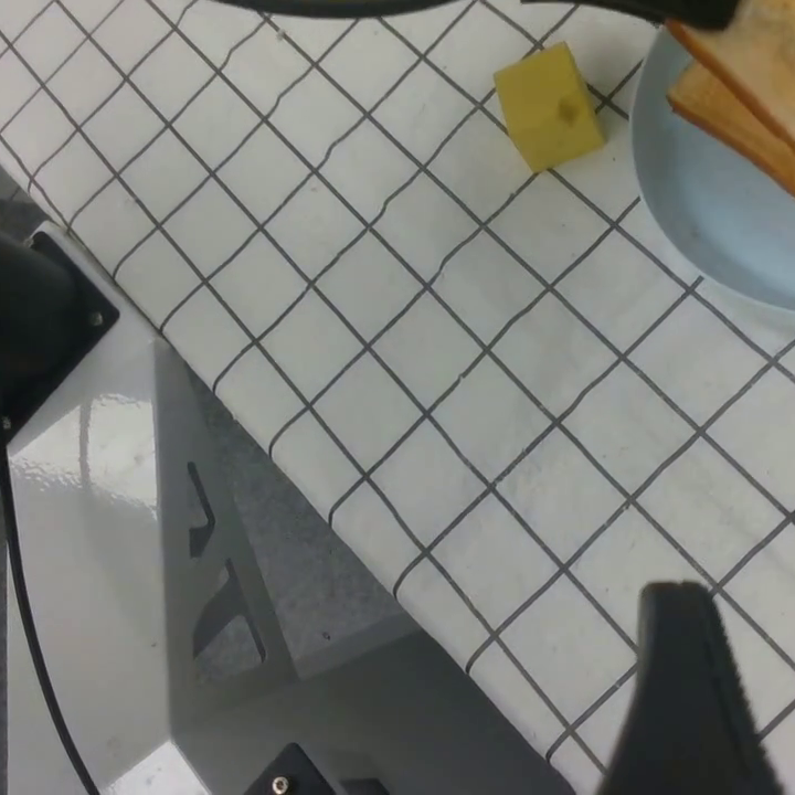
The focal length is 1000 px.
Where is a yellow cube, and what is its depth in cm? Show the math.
Position in the image: (544, 97)
Edge pixels: (525, 59), (568, 159)
Size in pixels = √((568 - 525)² + (159 - 59)²) = 109 px
True size ≈ 4.7 cm
Depth = focal length × true size / size in pixels = 1000 × 4.7 / 109 = 43.1 cm
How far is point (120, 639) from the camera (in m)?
0.509
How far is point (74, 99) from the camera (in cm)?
58.6
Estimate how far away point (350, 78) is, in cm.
51.7
